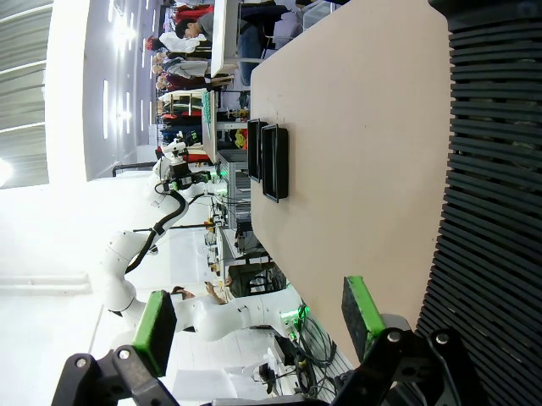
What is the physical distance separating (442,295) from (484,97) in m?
0.190

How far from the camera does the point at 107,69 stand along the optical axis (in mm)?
4342

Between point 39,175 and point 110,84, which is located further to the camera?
point 110,84

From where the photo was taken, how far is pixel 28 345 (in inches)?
103.72

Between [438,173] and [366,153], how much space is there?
0.140m

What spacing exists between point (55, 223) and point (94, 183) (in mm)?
896

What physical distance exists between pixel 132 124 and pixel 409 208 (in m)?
7.118

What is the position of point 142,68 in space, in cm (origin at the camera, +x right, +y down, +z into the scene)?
(-312.8, -338.0, 634.8)

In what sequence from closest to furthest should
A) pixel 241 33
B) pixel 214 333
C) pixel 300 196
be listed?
pixel 300 196 < pixel 214 333 < pixel 241 33

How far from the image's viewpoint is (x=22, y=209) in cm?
345.5

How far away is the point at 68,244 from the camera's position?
3842mm

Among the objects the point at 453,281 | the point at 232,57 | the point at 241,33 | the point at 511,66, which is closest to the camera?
the point at 511,66

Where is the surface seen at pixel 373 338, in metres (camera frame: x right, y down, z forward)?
(0.036, 0.046, 0.100)

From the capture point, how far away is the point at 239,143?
436.3 centimetres

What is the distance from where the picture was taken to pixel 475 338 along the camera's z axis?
0.220m

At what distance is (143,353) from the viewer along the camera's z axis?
9.6cm

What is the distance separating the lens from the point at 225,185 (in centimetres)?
269.6

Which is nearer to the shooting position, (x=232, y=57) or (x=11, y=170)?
(x=232, y=57)

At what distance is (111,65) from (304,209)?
552.8cm

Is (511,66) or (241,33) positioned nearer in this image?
(511,66)

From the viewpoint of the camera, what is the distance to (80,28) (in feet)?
10.134

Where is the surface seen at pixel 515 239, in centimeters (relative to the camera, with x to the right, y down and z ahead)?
(19.0, 2.4, 18.6)

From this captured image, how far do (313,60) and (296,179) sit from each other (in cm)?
26.3
